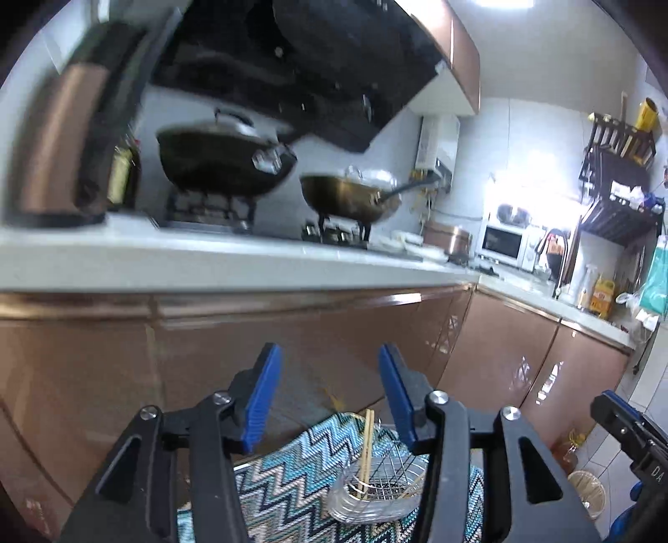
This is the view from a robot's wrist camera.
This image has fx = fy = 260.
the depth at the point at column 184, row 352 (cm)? 24.3 centimetres
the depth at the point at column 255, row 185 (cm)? 45.8 centimetres
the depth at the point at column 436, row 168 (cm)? 132.3 centimetres
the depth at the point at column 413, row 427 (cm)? 7.2 centimetres
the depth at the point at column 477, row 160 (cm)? 144.5 centimetres
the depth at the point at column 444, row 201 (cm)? 162.4 centimetres
